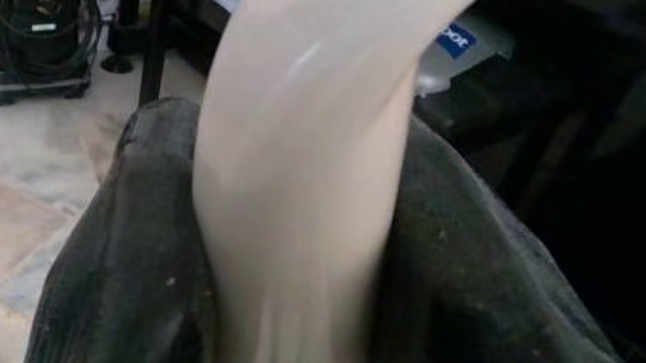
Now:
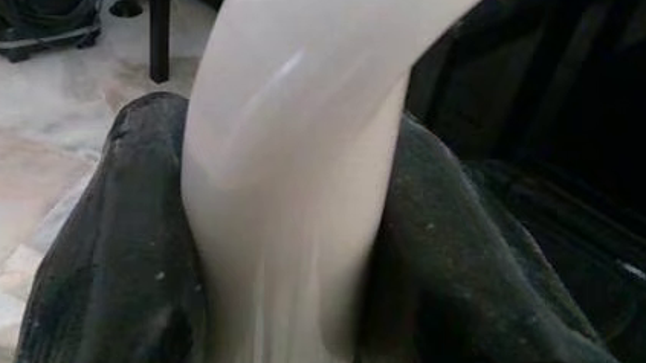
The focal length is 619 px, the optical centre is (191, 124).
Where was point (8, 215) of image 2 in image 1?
out of view
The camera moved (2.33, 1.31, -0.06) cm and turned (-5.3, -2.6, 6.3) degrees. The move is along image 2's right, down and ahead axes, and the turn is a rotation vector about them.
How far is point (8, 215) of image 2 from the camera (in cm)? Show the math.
Same point in image 1: out of view, so can't triangulate
Depth by eye ≈ 101.0 cm
